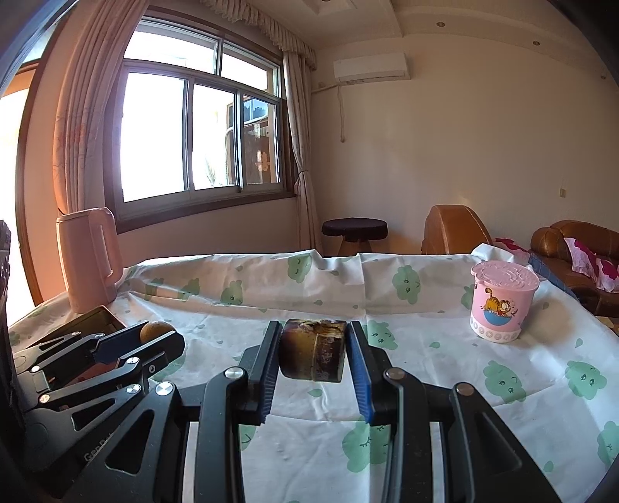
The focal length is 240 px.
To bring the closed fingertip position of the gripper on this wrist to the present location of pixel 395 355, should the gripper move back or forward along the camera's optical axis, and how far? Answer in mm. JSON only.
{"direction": "forward", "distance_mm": 110}

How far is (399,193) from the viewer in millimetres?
2173

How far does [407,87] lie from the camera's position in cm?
175.5

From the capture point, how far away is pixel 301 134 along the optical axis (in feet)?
6.742

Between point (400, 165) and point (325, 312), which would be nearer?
point (325, 312)

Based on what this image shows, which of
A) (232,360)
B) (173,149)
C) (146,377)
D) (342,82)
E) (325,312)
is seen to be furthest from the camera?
(342,82)

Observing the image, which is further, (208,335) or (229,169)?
(229,169)

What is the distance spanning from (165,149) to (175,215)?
457 mm

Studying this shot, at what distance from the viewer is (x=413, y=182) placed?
2077 millimetres

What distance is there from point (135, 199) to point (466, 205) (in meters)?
2.637

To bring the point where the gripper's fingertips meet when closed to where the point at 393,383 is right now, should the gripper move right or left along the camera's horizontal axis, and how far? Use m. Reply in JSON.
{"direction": "right", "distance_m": 0.027}

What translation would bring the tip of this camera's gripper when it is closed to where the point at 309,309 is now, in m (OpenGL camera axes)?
(-0.005, -0.027, -0.219)

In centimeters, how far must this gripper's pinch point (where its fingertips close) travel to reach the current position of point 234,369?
5.9

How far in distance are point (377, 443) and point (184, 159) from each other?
5.491 feet

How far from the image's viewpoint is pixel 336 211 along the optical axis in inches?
98.58

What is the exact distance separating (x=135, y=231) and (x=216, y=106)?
1153 mm

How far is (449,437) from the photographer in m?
0.054

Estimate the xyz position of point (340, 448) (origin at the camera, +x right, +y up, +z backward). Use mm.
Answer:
(22, -138, -141)

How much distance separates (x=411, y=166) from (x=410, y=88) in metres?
0.876

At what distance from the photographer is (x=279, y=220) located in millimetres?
2167

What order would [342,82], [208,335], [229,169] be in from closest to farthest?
[208,335]
[229,169]
[342,82]

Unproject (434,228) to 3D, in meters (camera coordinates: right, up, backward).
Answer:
(0.772, 0.237, -1.344)

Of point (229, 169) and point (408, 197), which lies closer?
point (229, 169)

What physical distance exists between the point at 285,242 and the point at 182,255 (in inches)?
44.04

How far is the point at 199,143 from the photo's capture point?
1383 mm

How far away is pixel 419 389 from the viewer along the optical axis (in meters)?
0.067

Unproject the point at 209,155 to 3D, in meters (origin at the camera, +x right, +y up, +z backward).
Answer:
(-0.758, 0.820, -1.498)
